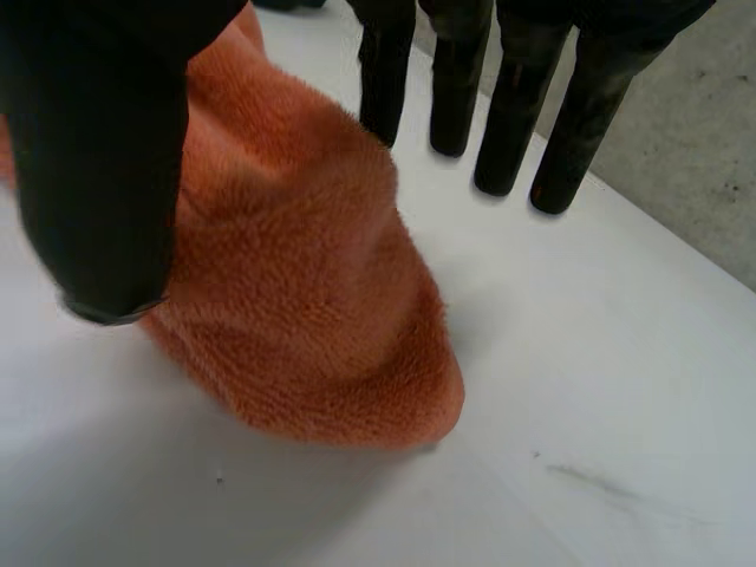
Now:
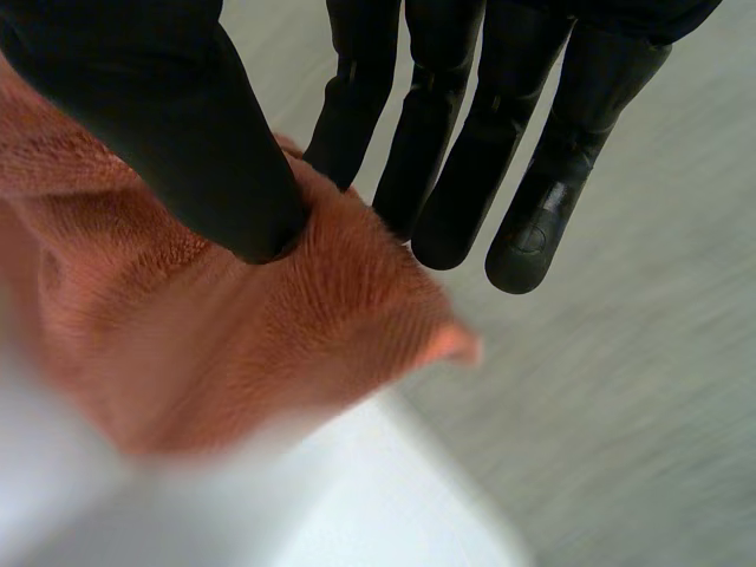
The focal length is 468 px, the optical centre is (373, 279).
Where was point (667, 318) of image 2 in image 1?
out of view
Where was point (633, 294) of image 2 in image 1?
out of view
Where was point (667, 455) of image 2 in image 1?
out of view
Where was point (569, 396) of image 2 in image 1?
out of view
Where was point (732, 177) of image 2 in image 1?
out of view
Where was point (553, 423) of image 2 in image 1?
out of view
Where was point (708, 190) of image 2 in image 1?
out of view
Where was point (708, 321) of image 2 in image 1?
out of view
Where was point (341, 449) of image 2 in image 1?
out of view
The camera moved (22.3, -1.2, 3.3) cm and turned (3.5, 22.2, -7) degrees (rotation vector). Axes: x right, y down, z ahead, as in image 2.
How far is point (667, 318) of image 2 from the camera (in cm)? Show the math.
Same point in image 1: out of view, so can't triangulate
Estimated depth ≈ 50.8 cm
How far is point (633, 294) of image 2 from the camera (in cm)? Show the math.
Same point in image 1: out of view, so can't triangulate
Estimated depth ≈ 51.6 cm
